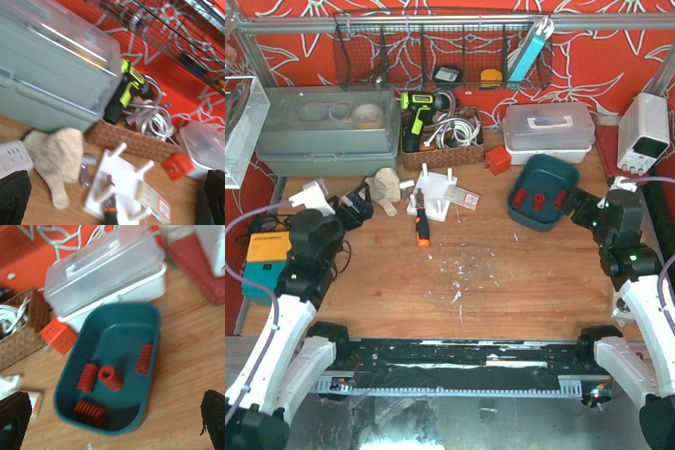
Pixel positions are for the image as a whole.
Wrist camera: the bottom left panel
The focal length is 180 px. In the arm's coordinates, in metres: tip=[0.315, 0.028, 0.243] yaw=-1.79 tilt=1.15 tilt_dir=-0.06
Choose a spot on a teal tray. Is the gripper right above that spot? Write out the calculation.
Teal tray: at (122, 337)
Spot straight below the gripper: (172, 447)
Offset right in the image ~ -0.070 m
Offset up in the image ~ 0.216 m
Image right, in the arm's axes = (cos(yaw), sin(yaw)) = (cos(-1.79), sin(-1.79)) = (-0.217, -0.976)
Image up, in the arm's axes = (-sin(yaw), cos(yaw)) = (0.976, -0.217)
Move = offset right * image right + offset up * image up = -0.070 * (-0.217, -0.976) + 0.216 * (0.976, -0.217) = (0.226, 0.021) m
Target = tip + move = (0.315, 0.028) + (0.226, 0.021) = (0.541, 0.049) m
Distance to move = sqrt(0.226**2 + 0.021**2) = 0.227 m
Lined up (within 0.02 m)? 0.227 >= 0.02, so no
